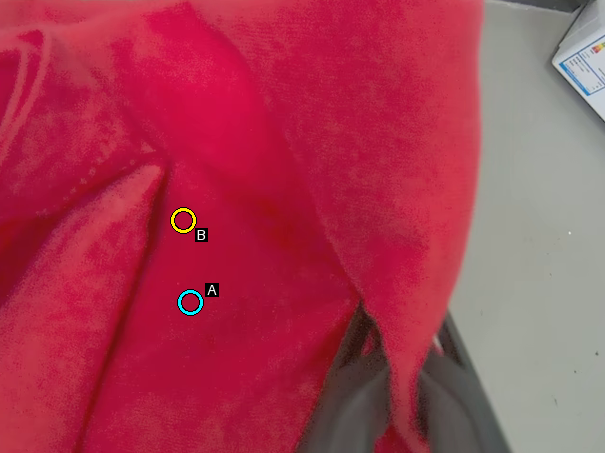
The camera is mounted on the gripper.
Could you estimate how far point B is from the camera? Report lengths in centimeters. 15.3
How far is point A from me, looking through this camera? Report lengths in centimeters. 14.7
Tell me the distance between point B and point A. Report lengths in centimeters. 2.5
